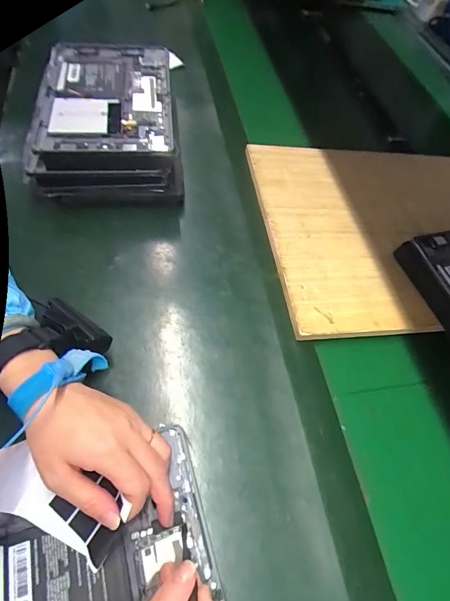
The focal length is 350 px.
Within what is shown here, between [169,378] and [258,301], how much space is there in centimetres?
13.9

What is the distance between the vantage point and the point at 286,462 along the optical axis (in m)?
0.326

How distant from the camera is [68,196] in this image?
18.72 inches

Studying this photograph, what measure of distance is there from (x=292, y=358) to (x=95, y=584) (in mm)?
260

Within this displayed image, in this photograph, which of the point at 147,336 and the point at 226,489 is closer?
the point at 226,489

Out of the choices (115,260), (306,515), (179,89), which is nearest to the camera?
(306,515)

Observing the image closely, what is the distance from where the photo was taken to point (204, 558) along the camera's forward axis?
0.893 feet

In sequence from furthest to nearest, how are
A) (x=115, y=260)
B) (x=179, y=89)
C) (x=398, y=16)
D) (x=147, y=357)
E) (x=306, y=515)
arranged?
(x=398, y=16)
(x=179, y=89)
(x=115, y=260)
(x=147, y=357)
(x=306, y=515)

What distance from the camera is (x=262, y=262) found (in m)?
0.464

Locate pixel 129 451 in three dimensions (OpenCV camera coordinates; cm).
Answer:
(-7.1, 11.2, 26.0)

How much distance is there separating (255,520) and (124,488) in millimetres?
128

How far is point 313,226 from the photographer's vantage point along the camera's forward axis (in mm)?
488

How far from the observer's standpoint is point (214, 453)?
13.10 inches

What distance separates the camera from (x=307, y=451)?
0.333 m

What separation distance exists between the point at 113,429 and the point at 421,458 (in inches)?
14.56

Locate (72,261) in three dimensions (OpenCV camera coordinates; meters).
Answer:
(-0.194, -0.050, 0.443)

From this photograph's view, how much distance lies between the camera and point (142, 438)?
0.274m

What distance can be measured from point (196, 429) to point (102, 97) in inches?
18.16

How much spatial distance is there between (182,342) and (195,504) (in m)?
0.158

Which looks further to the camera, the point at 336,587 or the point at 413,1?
the point at 413,1

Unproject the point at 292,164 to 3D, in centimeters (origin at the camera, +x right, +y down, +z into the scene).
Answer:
(11.0, -22.0, 56.4)

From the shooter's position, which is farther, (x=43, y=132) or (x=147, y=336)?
(x=43, y=132)

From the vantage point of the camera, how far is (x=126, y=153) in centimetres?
43.2
